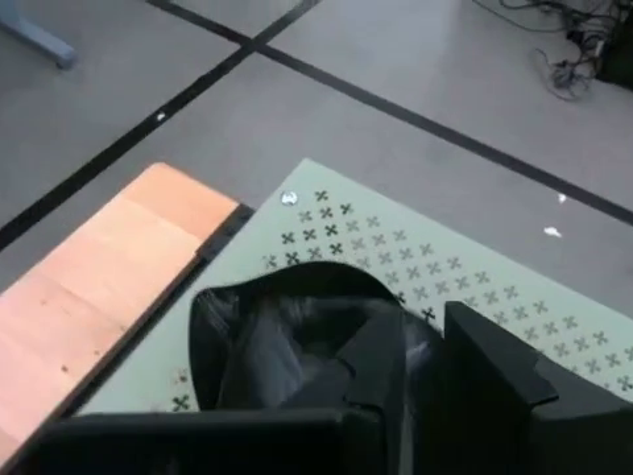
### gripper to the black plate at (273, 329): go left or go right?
left

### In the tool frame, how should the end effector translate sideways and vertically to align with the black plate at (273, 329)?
left 5.3 centimeters / down 3.6 centimeters

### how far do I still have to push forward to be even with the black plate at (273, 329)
roughly 5.3 centimeters

